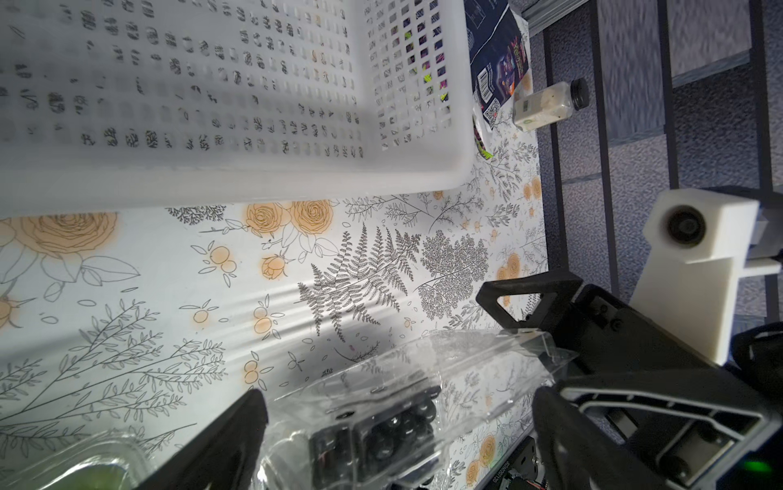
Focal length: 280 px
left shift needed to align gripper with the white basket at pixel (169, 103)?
yes
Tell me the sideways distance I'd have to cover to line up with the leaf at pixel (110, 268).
left: 17.5cm
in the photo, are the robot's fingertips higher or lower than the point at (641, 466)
higher
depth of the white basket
18.5cm
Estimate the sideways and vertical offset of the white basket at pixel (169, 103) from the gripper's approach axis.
left: 15.2cm; up: 8.3cm
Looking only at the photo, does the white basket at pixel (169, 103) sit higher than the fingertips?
yes
